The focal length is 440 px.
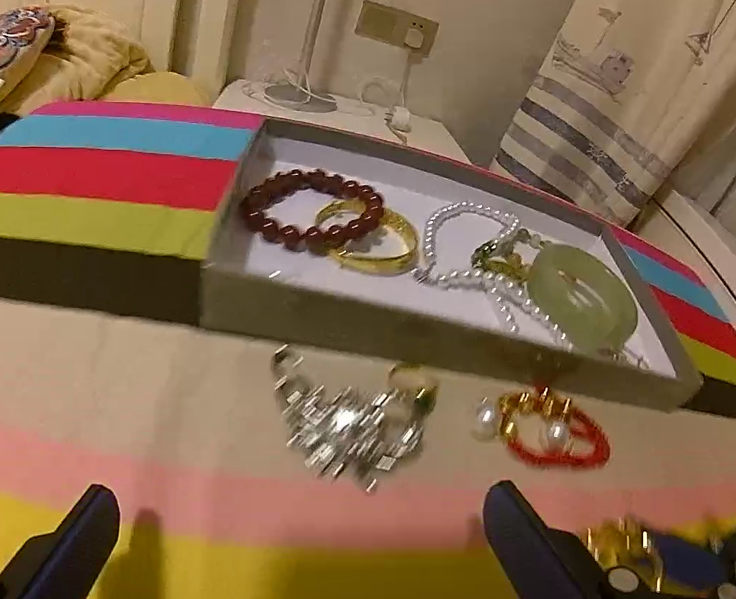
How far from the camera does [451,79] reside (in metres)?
0.967

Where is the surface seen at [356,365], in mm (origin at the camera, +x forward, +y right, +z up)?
(183, -5, -27)

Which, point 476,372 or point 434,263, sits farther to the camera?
point 434,263

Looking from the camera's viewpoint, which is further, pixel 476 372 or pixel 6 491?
pixel 476 372

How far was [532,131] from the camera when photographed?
765 mm

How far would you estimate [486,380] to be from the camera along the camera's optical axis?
0.658 feet

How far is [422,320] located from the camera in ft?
0.570

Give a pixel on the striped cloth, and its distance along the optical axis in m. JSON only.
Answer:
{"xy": [87, 394], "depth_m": 0.133}

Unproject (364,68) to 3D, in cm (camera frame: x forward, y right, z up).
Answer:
(93.9, 0.9, 54.0)

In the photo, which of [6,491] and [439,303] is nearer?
[6,491]

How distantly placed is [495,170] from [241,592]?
867 millimetres

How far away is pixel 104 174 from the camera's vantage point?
0.237 metres

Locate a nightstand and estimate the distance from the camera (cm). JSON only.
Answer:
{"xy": [346, 106], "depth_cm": 90.6}

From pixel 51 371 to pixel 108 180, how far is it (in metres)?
0.147

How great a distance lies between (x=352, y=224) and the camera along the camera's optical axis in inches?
9.07

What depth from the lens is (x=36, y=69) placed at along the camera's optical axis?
0.526 m

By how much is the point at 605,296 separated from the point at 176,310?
0.260 meters

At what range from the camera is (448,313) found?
8.91 inches

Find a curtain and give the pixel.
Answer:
[685, 35]

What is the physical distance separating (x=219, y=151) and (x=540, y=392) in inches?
10.09
